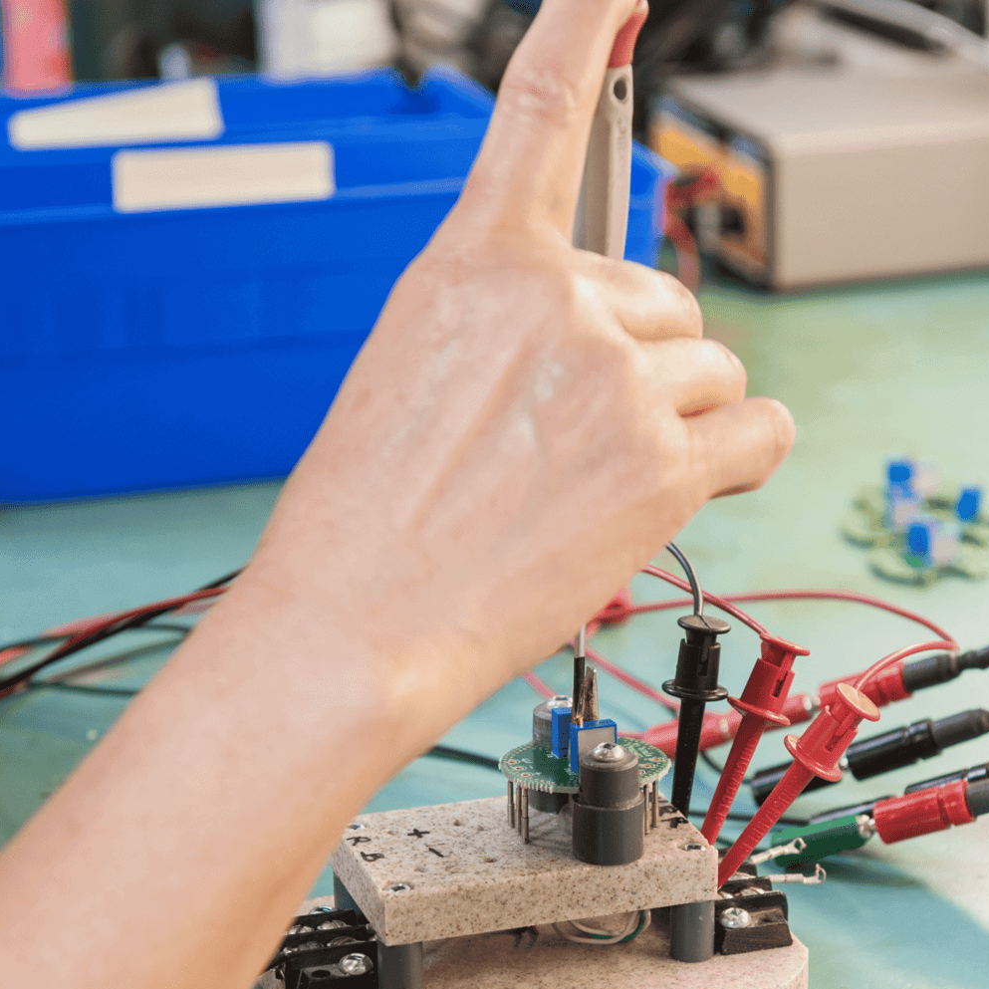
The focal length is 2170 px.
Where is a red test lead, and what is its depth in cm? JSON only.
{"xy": [806, 766], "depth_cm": 54.7}
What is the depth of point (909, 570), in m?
0.837
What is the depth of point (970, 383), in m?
1.110
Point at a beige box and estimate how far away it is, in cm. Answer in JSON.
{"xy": [891, 171], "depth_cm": 129.2}
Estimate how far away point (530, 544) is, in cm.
39.2
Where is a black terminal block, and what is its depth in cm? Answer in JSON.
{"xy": [325, 955], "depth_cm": 54.1}
